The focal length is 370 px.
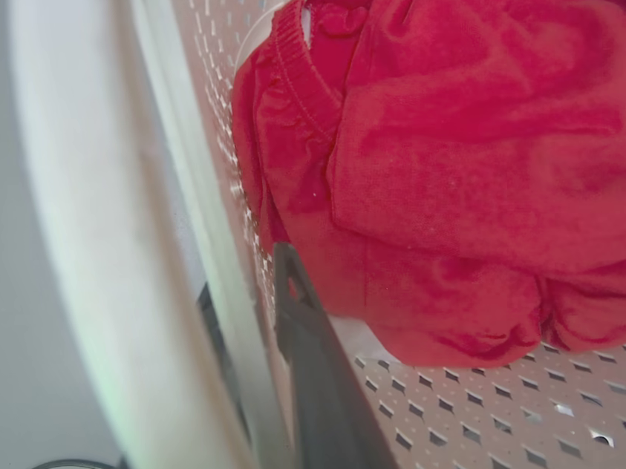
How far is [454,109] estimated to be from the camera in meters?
0.188

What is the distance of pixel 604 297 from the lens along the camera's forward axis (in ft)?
0.613

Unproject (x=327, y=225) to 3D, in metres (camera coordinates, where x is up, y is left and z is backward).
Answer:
(0.005, -0.007, -0.198)

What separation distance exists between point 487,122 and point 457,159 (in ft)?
0.089

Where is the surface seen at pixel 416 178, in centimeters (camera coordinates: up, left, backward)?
(2.7, -5.0, -18.2)

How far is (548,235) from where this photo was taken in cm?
17.3

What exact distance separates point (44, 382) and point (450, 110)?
453 mm

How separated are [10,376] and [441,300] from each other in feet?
1.456

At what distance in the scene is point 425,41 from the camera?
0.191 m

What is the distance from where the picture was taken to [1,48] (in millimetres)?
348

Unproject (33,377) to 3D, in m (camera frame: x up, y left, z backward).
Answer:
(-0.156, 0.302, -0.356)

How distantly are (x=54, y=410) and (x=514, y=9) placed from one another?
0.517 metres

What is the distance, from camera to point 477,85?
7.38 inches

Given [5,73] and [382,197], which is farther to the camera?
[5,73]

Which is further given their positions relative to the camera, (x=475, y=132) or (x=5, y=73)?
(x=5, y=73)

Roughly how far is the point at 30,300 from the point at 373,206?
0.383 meters

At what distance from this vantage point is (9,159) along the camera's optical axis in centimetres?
35.0

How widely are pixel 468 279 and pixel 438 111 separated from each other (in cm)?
8.6

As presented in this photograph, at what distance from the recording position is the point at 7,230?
0.352m

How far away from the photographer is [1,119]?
0.352 meters
